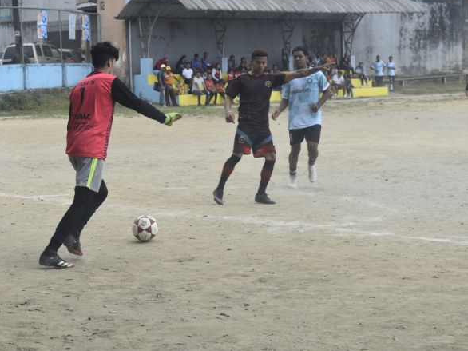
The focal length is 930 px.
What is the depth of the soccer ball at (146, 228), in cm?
866.4
